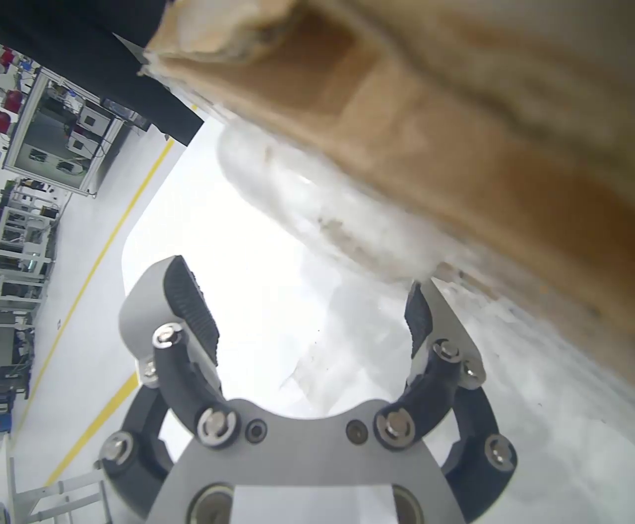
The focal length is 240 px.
(1) Is the separation between point [428, 389] and the camera under 0.05 m?
(1) Yes (2) No
Solution: (2)
(2) What's the camera's distance to point [132, 201]?
(1) 4.00 m (2) 1.97 m
Solution: (2)
(3) Please identify which of point [485, 475] and point [78, 170] is nearest the camera.
(1) point [78, 170] (2) point [485, 475]
Solution: (2)
(4) Point [106, 222] closer than point [499, 360]?
(1) Yes (2) No
Solution: (2)
(5) I'm wondering how far point [485, 475] is from point [87, 253].
(1) 3.34 m (2) 4.92 m
Solution: (1)
(6) How distant is point [78, 170] from point [106, 222]?
(1) 1.14 m (2) 0.80 m (3) 1.64 m
Solution: (2)
(7) Find the real distance, not the image one, between point [132, 201] and point [428, 389].
(1) 2.52 m (2) 1.76 m (3) 3.59 m (4) 5.13 m
Solution: (1)
(8) Please tell me the depth of point [87, 253] as seen from the camera.
(1) 1.03 m (2) 0.68 m (3) 1.57 m (4) 2.38 m
Solution: (4)
